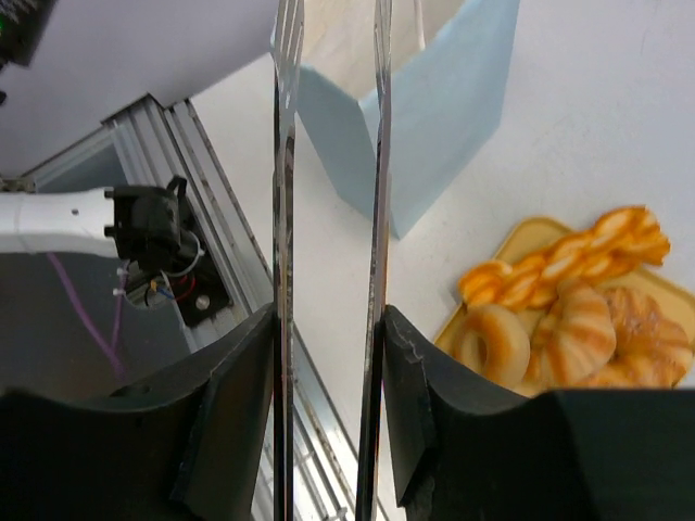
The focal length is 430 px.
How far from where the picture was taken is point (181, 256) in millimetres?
544

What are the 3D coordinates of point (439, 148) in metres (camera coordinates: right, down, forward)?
(0.096, -0.125, 0.446)

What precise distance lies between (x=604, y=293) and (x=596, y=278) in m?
0.018

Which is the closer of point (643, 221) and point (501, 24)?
point (501, 24)

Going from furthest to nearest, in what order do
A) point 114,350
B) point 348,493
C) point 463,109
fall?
point 114,350, point 348,493, point 463,109

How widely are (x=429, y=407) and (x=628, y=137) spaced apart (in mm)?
602

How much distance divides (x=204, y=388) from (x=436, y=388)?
0.042 m

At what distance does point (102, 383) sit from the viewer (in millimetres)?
566

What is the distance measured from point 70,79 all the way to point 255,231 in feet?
1.196

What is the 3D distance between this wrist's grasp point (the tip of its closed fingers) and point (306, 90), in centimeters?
26.0

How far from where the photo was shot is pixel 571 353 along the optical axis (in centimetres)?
39.3

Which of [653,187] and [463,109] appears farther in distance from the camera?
[653,187]

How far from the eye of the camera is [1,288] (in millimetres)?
652

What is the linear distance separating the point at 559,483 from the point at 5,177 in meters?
0.908

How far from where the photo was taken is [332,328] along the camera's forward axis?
0.528 meters

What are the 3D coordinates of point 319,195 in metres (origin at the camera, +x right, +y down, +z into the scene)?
(-0.039, -0.098, 0.590)

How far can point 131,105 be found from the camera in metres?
0.706

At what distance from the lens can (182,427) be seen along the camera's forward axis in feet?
0.208

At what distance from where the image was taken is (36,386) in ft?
1.921

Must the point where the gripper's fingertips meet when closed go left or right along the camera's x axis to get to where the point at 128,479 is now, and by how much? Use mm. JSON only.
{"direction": "left", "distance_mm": 22}

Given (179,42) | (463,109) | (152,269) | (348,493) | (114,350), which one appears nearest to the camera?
(463,109)

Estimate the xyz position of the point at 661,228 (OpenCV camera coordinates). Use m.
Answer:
(0.361, -0.044, 0.483)

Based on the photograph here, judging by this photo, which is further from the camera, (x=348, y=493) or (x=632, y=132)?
(x=632, y=132)

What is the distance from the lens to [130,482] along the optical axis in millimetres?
55

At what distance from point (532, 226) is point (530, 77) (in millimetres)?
226

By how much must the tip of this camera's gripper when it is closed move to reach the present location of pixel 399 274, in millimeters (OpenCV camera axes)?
(70, -7, 382)

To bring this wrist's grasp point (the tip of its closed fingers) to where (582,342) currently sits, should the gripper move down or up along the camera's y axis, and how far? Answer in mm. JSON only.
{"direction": "down", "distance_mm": 53}
